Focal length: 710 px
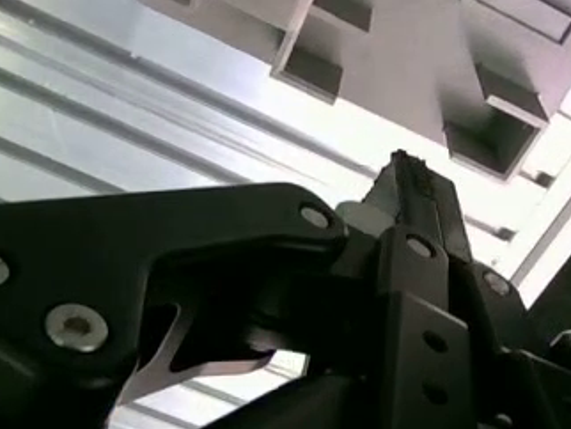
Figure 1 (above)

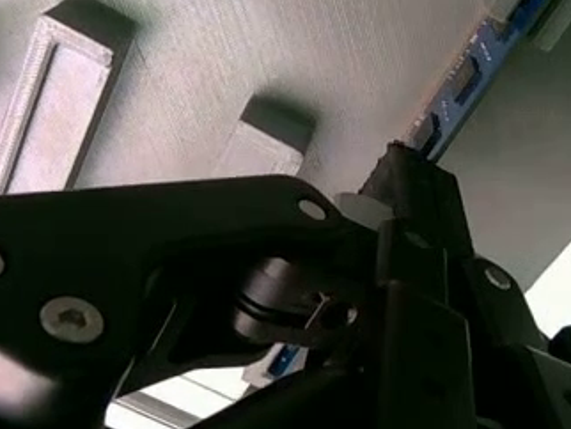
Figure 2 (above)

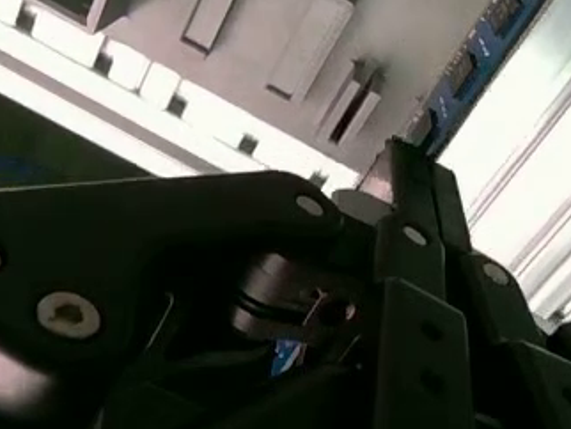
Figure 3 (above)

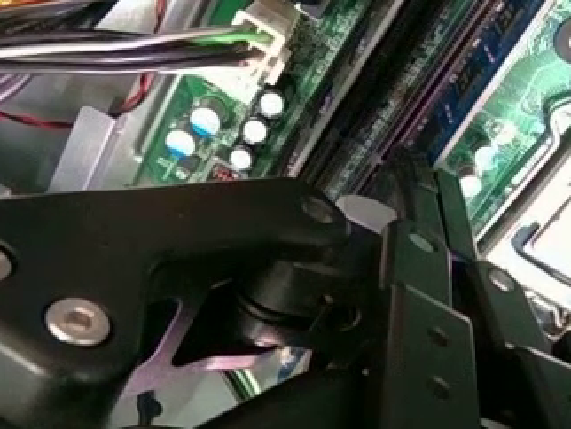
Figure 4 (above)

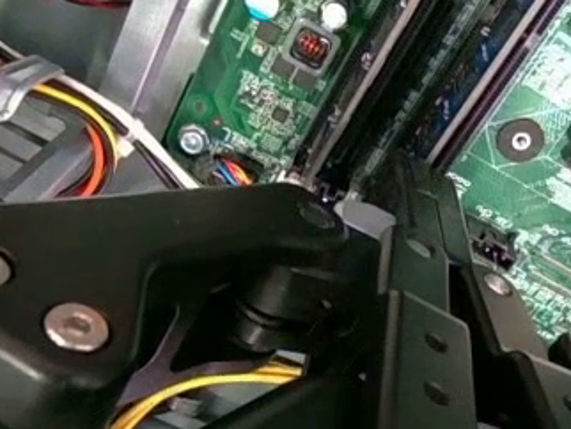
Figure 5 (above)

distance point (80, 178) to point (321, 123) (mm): 58
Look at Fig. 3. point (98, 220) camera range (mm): 92
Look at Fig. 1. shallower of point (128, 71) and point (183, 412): point (128, 71)
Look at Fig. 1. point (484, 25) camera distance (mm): 333
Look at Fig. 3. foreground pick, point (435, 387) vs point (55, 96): point (435, 387)
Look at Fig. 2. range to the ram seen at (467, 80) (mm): 149
